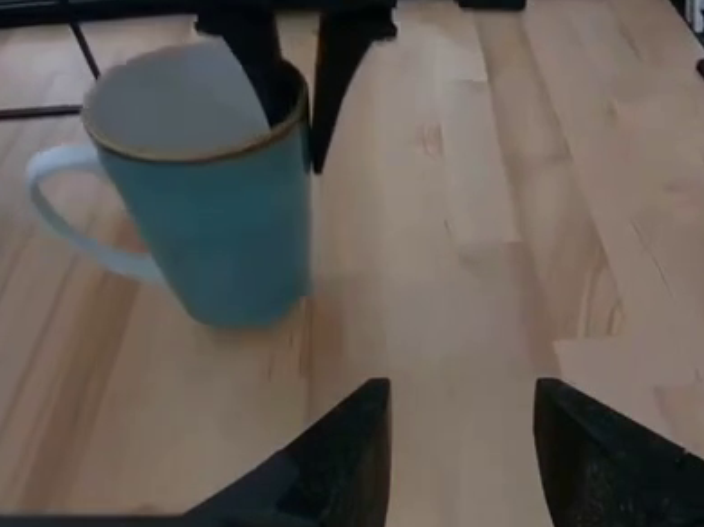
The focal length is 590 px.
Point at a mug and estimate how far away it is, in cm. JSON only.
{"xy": [208, 170], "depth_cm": 23.0}
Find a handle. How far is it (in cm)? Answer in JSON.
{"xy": [123, 264], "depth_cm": 34.8}
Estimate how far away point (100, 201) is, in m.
0.419
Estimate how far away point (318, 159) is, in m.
0.275
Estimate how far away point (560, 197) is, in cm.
40.4
